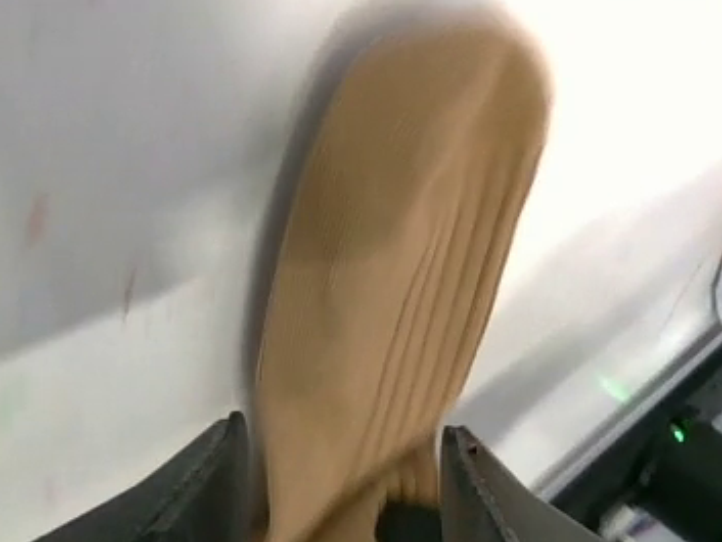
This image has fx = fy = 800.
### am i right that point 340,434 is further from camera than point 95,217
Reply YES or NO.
YES

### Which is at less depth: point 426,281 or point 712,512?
point 426,281

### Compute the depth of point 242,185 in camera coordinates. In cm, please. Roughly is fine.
17 centimeters

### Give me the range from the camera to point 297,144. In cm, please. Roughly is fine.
18 centimeters

